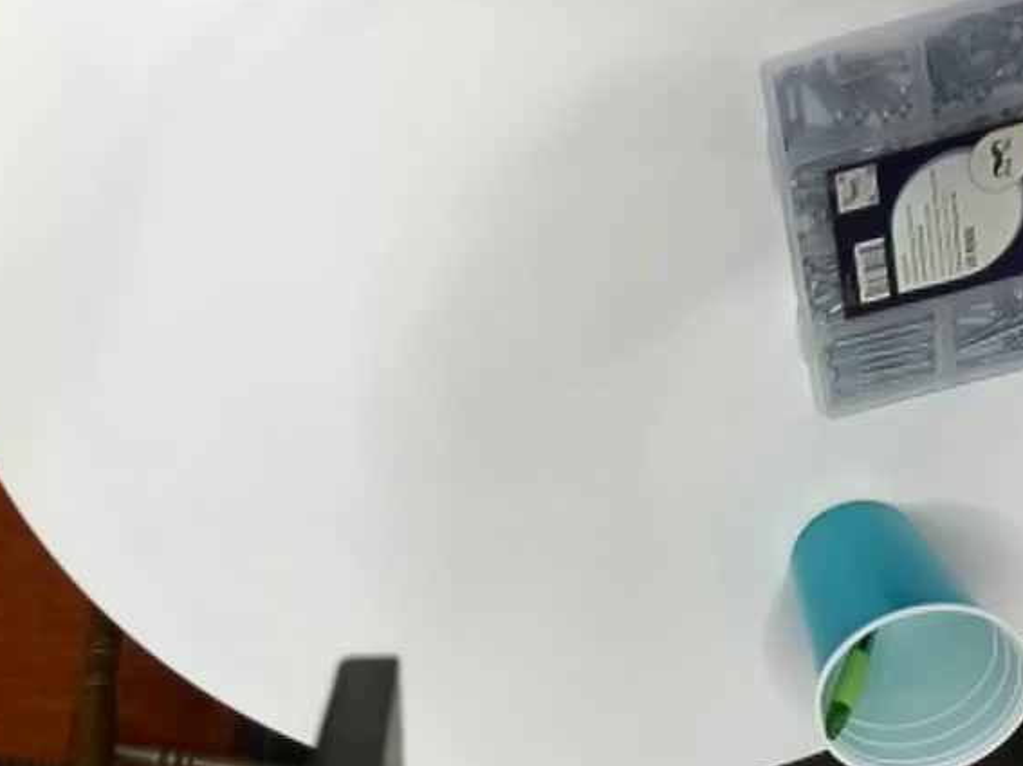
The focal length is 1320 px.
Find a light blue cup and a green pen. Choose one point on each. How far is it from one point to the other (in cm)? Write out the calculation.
Light blue cup: pixel (955, 669), depth ≈ 61.1 cm
Green pen: pixel (859, 656), depth ≈ 59.8 cm
Offset across the image ≈ 4.8 cm
Depth offset = 61.1 - 59.8 = 1.3 cm
Distance = √(offset across the image² + depth offset²) = √(4.8² + 1.3²) = 5.0 cm
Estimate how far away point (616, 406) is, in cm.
61.8
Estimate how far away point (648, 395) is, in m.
0.615
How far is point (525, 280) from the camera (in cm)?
58.1
